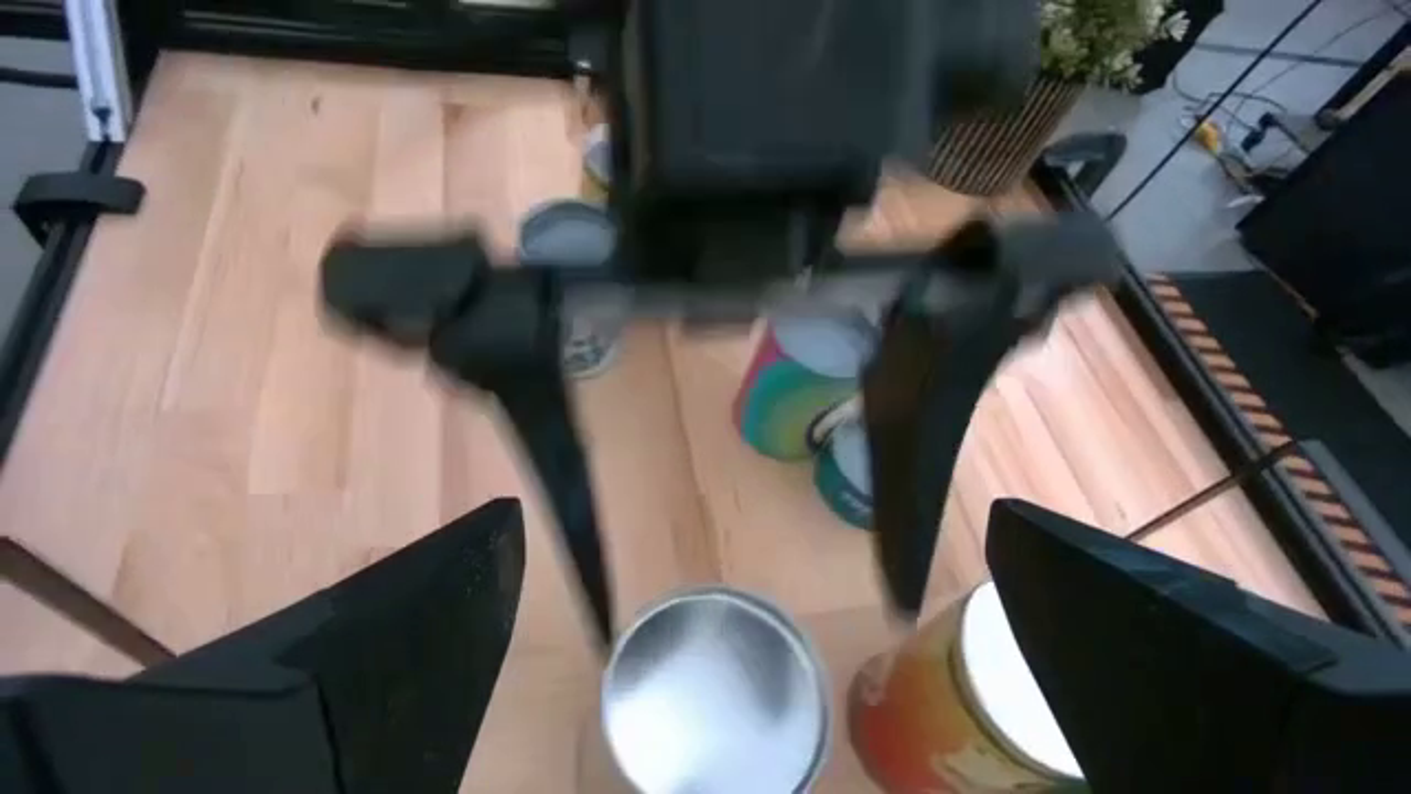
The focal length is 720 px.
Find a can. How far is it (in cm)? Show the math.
Pixel: (711, 689)
Edges: (600, 690), (825, 690)
Size in pixels = 825 - 600 = 225 px
True size: about 6.8 cm
Depth = focal length * true size / size in pixels = 720 * 6.8 / 225 = 21.8 cm
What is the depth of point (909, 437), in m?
0.175
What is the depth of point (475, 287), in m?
0.152
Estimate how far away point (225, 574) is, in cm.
32.7
